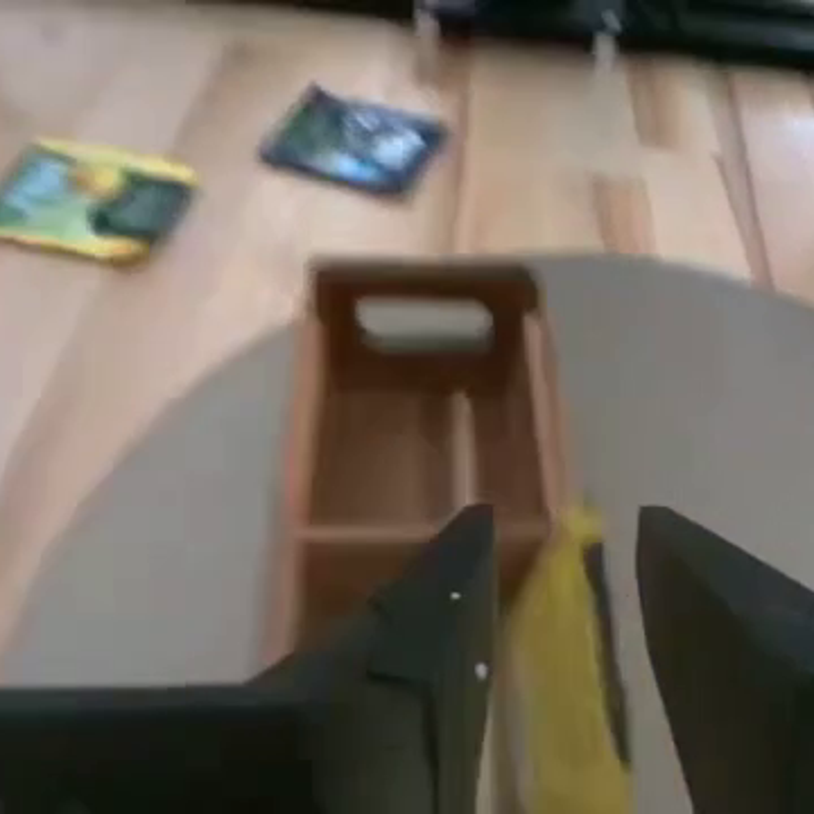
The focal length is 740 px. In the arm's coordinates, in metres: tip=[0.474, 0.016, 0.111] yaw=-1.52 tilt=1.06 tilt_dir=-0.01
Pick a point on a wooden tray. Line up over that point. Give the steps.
Wooden tray: at (423, 414)
Where the gripper would land: (497, 749)
Error right in the image ~ -0.028 m
Error up in the image ~ 0.109 m
Image right, in the arm's axes = (cos(yaw), sin(yaw)) = (cos(-1.52), sin(-1.52)) = (0.051, -0.999)
Image up, in the arm's axes = (-sin(yaw), cos(yaw)) = (0.999, 0.051)
Move = error right * image right + error up * image up = -0.028 * (0.051, -0.999) + 0.109 * (0.999, 0.051) = (0.107, 0.034) m
Goal = tip + move = (0.474, 0.016) + (0.107, 0.034) = (0.581, 0.050) m
Length of the move = sqrt(0.107**2 + 0.034**2) = 0.112 m
Lined up before the move (within 0.02 m)? 0.112 >= 0.02, so no
